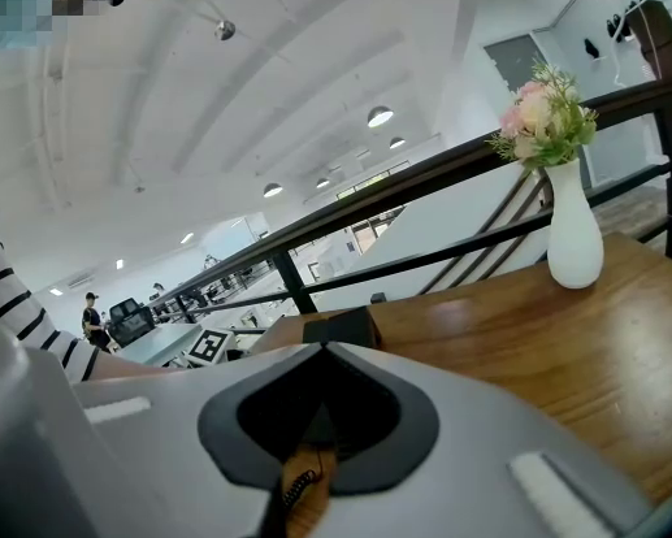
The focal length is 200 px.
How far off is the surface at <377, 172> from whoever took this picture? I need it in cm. 543.6 centimetres
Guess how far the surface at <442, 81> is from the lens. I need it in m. 2.327 metres
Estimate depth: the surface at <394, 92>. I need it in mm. 3471 millimetres
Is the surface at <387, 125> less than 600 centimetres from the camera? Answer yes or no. yes
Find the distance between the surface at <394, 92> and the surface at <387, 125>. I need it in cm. 88.6 centimetres
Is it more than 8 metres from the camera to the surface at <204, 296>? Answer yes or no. no
